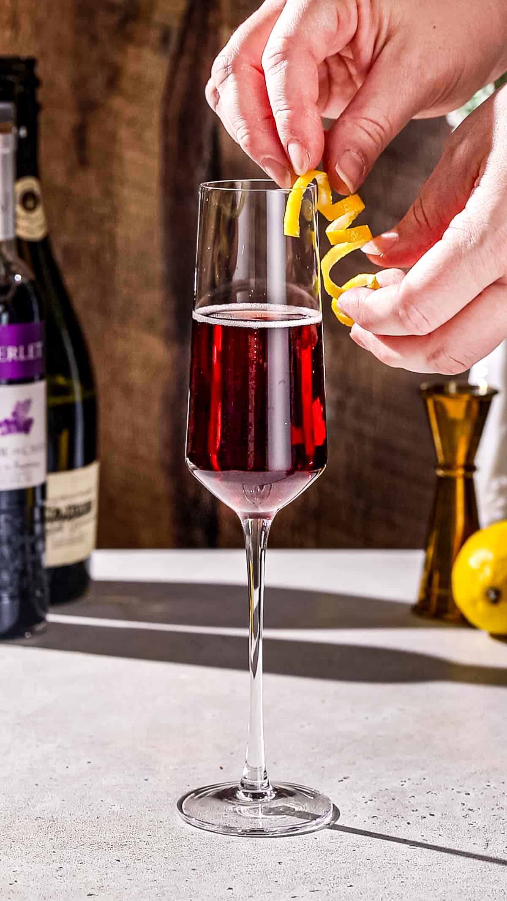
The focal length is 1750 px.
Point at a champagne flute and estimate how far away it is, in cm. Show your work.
Pixel: (254, 437)
Opposite edges: (254, 180), (258, 834)
Span in pixels = sqrt((258 - 254)^2 + (834 - 180)^2) = 654 px
Real span ≈ 23.9 cm
Depth = focal length * real span / span in pixels = 1750 * 23.9 / 654 = 64.0 cm
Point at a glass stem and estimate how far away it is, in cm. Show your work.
Pixel: (257, 599)
Opposite edges: (254, 799), (257, 518)
Span in pixels = sqrt((257 - 254)^2 + (799 - 518)^2) = 281 px
Real span ≈ 10.5 cm
Depth = focal length * real span / span in pixels = 1750 * 10.5 / 281 = 65.4 cm
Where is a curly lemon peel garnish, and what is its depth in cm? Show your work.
Pixel: (332, 231)
Opposite edges: (309, 171), (352, 324)
Span in pixels = sqrt((352 - 309)^2 + (324 - 171)^2) = 159 px
Real span ≈ 6.1 cm
Depth = focal length * real span / span in pixels = 1750 * 6.1 / 159 = 67.1 cm
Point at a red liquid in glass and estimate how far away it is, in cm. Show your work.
Pixel: (257, 404)
Opposite edges: (257, 306), (257, 515)
Span in pixels = 515 - 306 = 209 px
Real span ≈ 7.6 cm
Depth = focal length * real span / span in pixels = 1750 * 7.6 / 209 = 63.6 cm
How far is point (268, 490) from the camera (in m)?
0.641
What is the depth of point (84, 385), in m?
0.976
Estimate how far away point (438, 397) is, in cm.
85.6
